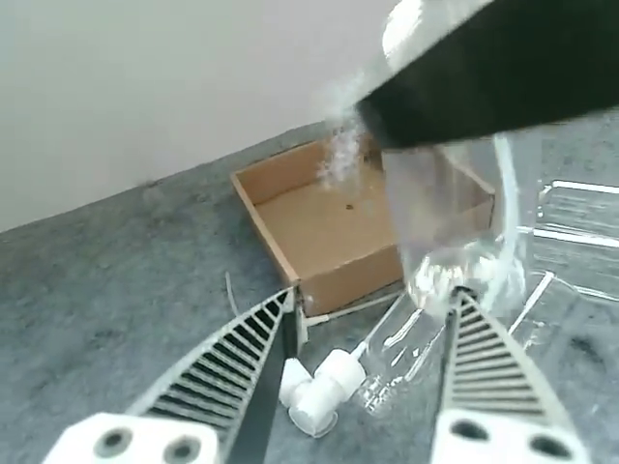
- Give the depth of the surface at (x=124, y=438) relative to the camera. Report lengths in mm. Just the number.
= 72
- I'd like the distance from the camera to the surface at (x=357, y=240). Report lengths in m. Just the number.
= 0.345
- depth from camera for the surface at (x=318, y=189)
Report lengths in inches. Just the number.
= 15.8
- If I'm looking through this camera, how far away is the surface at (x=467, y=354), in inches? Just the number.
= 3.8
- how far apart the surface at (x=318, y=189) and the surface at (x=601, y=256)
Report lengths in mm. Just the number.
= 222
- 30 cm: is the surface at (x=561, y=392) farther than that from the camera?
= No.
